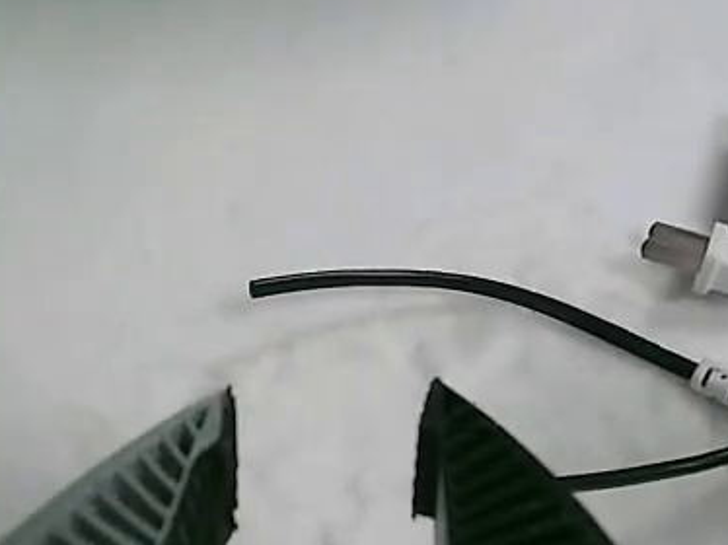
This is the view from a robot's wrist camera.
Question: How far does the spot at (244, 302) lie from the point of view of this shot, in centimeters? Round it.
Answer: 23 centimeters

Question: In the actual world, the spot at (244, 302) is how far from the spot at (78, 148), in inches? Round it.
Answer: 3 inches

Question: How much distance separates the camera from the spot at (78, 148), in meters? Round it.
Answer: 0.26 meters

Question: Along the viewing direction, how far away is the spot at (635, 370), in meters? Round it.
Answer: 0.22 meters

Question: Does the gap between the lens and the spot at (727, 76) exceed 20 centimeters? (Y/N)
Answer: Y

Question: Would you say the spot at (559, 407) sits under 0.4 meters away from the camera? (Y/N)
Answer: Y

